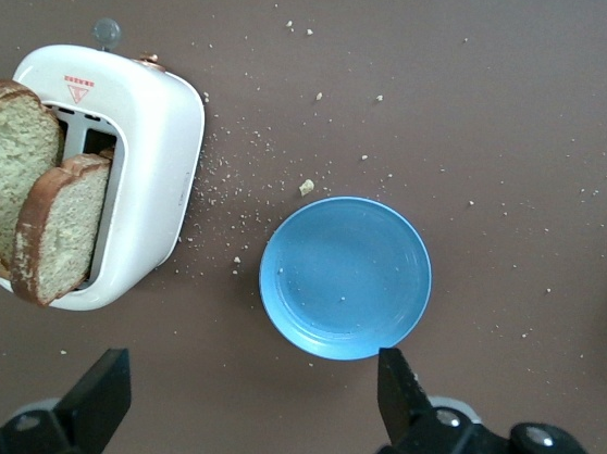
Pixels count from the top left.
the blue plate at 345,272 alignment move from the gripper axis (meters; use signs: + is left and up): (-0.084, -0.055)
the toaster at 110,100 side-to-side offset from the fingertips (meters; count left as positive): 0.124
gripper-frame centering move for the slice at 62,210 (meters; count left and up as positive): (0.140, 0.043)
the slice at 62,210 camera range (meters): 0.286
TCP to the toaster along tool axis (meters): 0.174
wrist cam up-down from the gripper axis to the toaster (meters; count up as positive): 0.124
